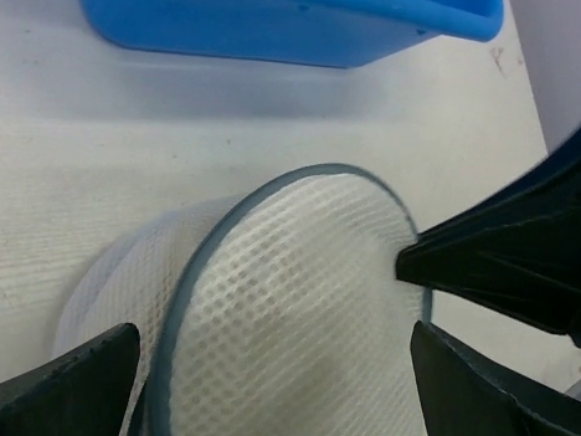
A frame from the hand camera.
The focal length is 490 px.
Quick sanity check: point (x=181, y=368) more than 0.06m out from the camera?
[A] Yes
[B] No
A
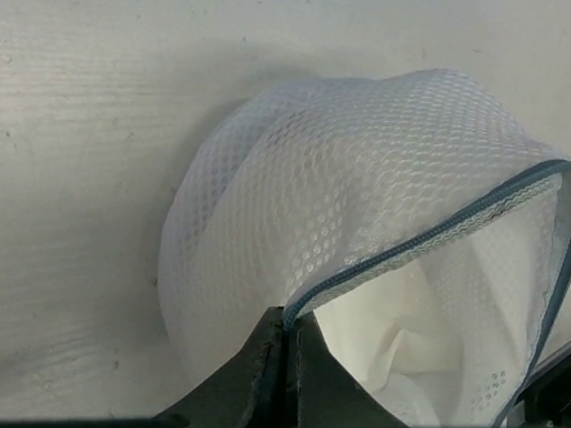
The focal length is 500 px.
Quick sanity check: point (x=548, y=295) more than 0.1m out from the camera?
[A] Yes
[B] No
A
